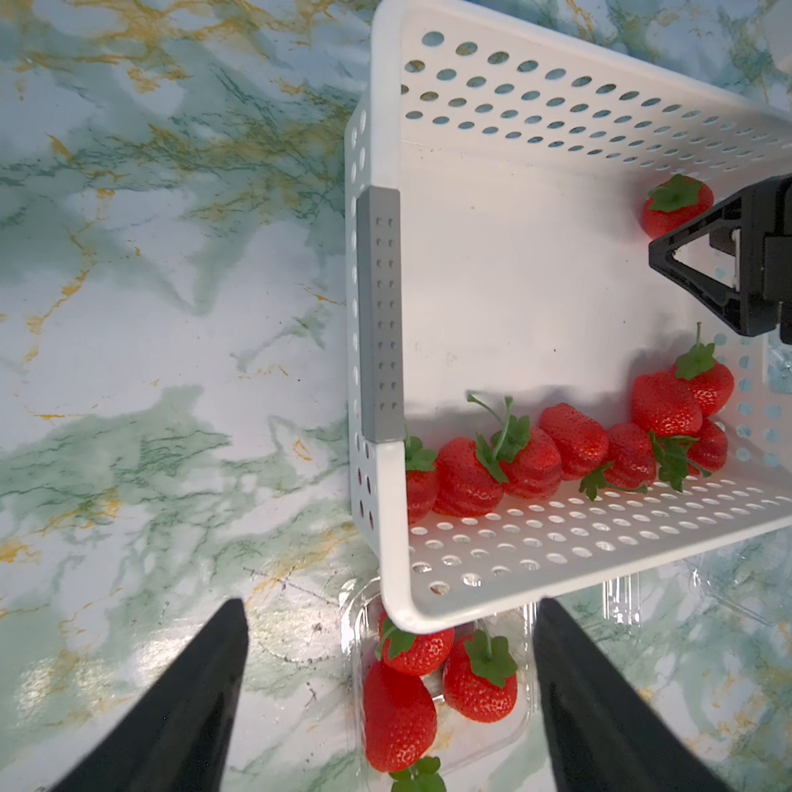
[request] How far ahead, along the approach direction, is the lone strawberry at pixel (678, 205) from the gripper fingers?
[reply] 23.3 cm
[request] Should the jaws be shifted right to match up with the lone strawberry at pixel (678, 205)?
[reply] yes
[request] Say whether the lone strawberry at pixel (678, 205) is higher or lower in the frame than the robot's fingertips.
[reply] higher
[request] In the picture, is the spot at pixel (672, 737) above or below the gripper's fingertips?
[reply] below
